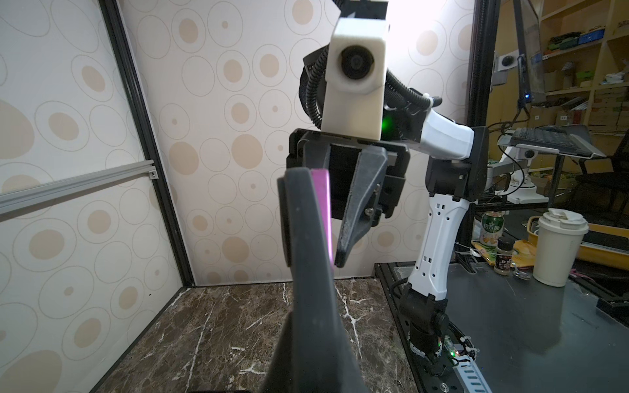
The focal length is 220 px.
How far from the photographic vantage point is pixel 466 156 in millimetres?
401

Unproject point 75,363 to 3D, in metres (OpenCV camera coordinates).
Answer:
(-0.540, 0.358, 0.502)

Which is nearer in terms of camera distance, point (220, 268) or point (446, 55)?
point (446, 55)

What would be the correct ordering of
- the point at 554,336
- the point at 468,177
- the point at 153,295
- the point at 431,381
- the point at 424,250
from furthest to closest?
the point at 153,295
the point at 554,336
the point at 424,250
the point at 468,177
the point at 431,381

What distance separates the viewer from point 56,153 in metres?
0.49

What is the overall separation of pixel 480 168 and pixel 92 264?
0.90 meters

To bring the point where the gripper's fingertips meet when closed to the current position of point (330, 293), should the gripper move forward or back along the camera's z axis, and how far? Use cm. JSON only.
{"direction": "back", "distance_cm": 4.0}

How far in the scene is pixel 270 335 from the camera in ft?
1.91

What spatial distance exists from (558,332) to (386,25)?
2.482 ft

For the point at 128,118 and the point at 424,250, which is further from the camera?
the point at 128,118

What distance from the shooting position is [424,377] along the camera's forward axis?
0.264 feet

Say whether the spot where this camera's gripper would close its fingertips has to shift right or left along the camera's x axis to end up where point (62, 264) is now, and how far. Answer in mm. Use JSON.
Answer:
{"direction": "left", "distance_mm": 557}

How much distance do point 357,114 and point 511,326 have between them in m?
0.67

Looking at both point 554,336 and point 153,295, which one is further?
point 153,295

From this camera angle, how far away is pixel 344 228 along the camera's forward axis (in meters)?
0.13

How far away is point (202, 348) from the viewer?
74mm

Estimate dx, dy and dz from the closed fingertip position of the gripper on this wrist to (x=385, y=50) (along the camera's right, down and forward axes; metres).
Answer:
(0.042, -0.126, 0.027)

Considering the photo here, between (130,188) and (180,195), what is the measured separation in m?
0.14

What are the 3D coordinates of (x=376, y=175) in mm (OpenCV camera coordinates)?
(45, -13, 151)

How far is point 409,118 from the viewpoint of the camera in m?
0.27

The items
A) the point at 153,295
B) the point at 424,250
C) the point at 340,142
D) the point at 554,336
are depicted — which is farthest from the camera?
the point at 153,295

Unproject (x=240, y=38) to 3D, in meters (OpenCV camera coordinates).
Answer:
(-0.206, -0.427, 0.636)

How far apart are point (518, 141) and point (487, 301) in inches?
16.09

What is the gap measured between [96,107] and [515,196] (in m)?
1.70

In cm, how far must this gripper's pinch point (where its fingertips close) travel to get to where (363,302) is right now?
62.7

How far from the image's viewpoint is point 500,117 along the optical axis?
0.63m

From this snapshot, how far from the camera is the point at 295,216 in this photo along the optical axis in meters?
0.07
